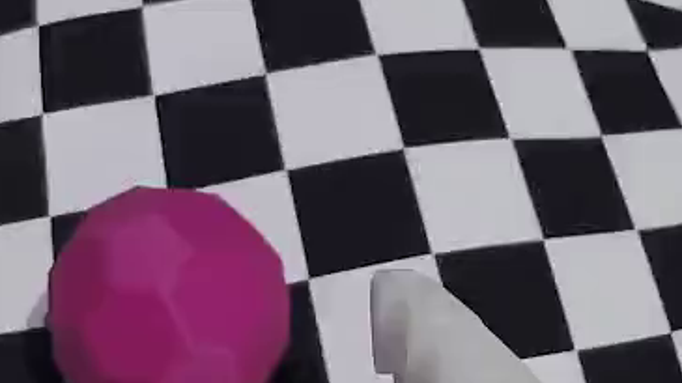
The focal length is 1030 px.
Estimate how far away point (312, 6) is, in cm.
19.0
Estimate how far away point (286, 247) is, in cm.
16.2
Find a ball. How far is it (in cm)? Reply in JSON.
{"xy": [167, 286], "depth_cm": 12.5}
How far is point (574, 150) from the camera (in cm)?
17.8
